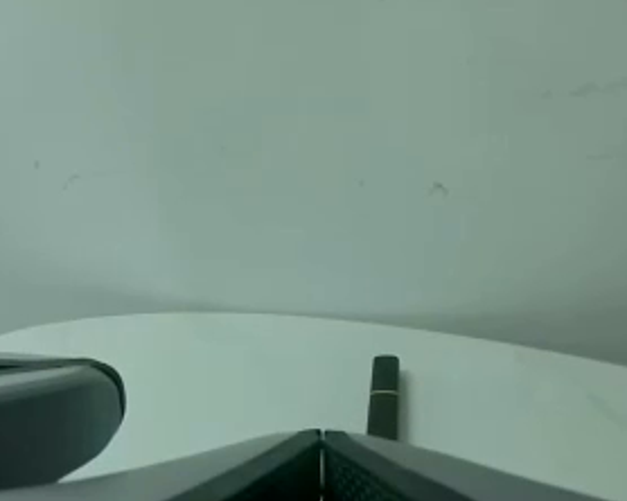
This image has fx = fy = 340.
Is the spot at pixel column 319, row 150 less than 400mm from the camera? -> yes
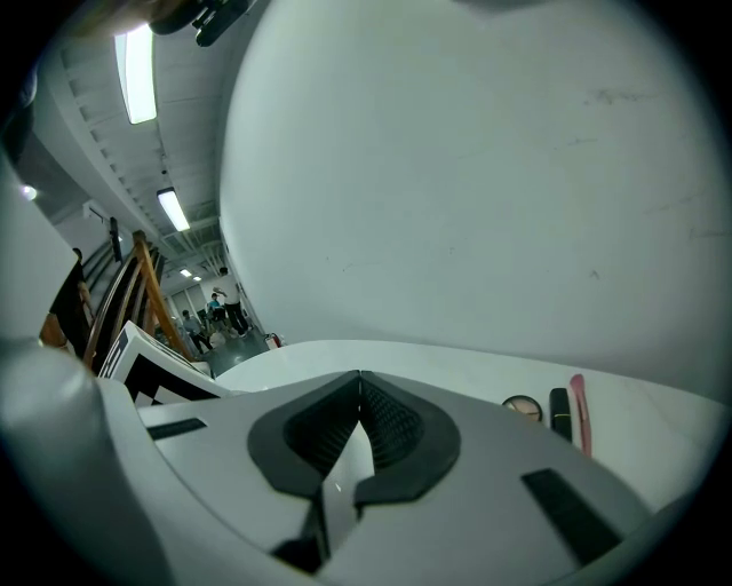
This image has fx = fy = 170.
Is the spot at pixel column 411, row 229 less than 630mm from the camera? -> yes
